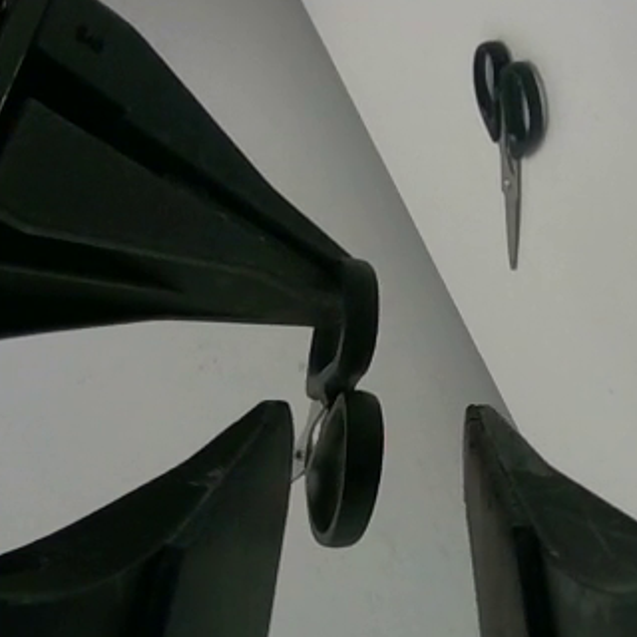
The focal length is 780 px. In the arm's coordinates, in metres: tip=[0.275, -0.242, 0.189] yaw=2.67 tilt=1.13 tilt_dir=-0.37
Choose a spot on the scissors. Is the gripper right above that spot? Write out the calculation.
Scissors: at (508, 86)
Going straight down, the gripper lands at: (374, 420)
Gap right in the picture ≈ -0.229 m (measured parallel to the ground, though from here the point appears right of the landing spot)
Gap up in the picture ≈ -0.146 m (measured parallel to the ground, though from here the point appears above the landing spot)
Picture right, in the arm's axes = (cos(yaw), sin(yaw)) = (cos(2.67), sin(2.67)) = (-0.891, 0.454)
Picture up, in the arm's axes = (-sin(yaw), cos(yaw)) = (-0.454, -0.891)
Move = gap right · picture right + gap up · picture up = -0.229 · (-0.891, 0.454) + (-0.146) · (-0.454, -0.891) = (0.270, 0.026) m
New position = tip + move = (0.275, -0.242) + (0.270, 0.026) = (0.545, -0.216) m
Distance to move = √(0.270² + 0.026²) = 0.271 m
Lined up (within 0.02 m)? 0.271 ≥ 0.02, so no
